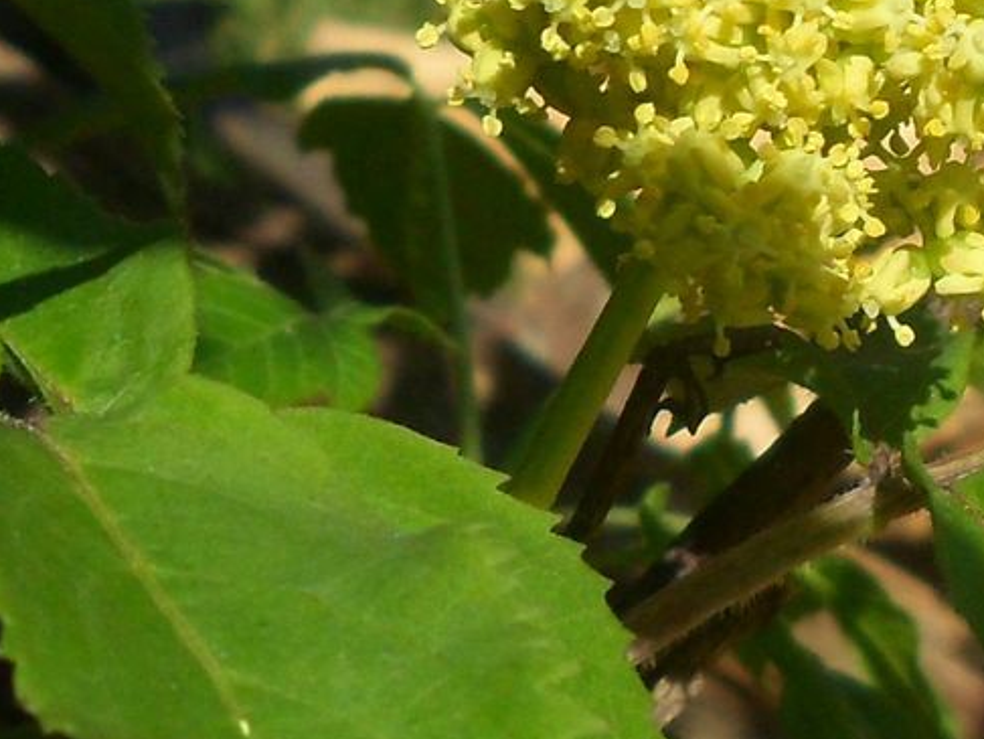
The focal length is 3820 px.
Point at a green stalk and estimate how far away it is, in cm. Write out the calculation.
Position in the image: (586, 385)
Endpoints: (521, 499), (652, 266)
Span in pixels = √((652 - 521)² + (499 - 266)²) = 267 px
Actual span ≈ 2.1 cm
Distance = focal length · actual span / span in pixels = 3820 · 2.1 / 267 = 30.0 cm
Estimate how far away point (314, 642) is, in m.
0.250
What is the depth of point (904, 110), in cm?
29.3
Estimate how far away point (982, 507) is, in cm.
29.6
